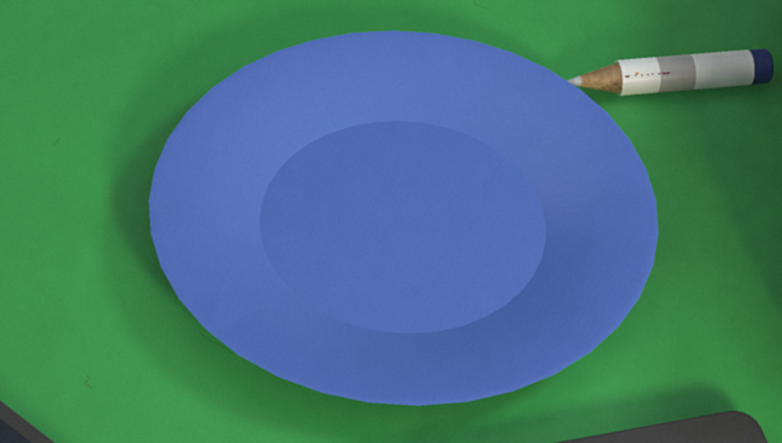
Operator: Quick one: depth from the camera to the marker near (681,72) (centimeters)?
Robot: 83.4cm
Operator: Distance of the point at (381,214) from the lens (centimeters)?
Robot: 77.9cm
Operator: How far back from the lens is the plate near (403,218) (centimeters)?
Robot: 77.8cm
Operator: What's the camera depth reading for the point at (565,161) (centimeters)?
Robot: 79.7cm
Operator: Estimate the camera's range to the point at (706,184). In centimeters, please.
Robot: 80.6cm
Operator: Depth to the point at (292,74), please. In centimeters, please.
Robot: 82.1cm
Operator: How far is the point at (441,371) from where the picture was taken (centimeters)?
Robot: 71.1cm
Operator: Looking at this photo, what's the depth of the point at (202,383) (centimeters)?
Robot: 71.8cm
